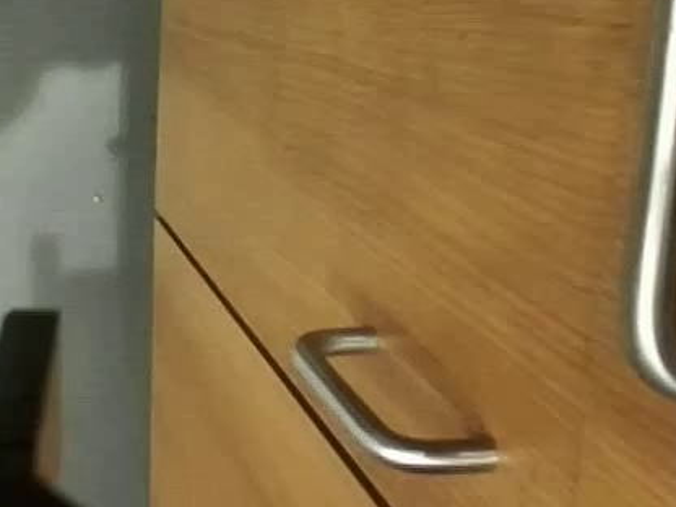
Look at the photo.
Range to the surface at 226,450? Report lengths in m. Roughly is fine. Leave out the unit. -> 0.70
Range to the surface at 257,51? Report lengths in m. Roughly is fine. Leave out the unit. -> 0.60
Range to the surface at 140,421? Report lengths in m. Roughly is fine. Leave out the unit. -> 1.06
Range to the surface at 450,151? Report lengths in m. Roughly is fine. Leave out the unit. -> 0.38
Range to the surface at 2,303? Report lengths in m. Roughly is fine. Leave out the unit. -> 0.99
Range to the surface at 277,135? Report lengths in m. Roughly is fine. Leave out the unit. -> 0.57
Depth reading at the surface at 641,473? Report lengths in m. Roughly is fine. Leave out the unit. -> 0.29
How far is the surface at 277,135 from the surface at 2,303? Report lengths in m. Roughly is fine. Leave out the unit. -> 0.50
